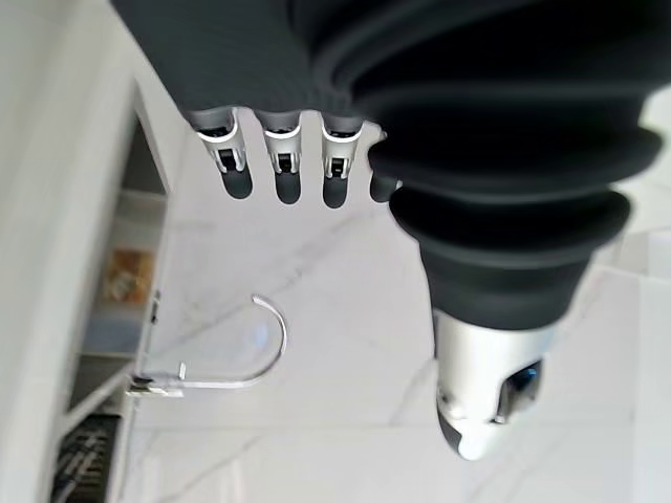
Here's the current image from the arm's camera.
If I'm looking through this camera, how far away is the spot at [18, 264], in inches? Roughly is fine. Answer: Its depth is about 10in.
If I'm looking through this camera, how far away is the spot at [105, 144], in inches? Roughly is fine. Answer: Its depth is about 12in.
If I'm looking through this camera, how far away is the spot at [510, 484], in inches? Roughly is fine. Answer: Its depth is about 39in.
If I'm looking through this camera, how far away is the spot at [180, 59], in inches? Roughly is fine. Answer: Its depth is about 3in.
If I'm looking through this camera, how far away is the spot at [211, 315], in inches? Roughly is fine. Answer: Its depth is about 31in.
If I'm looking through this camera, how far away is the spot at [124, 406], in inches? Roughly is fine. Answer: Its depth is about 23in.
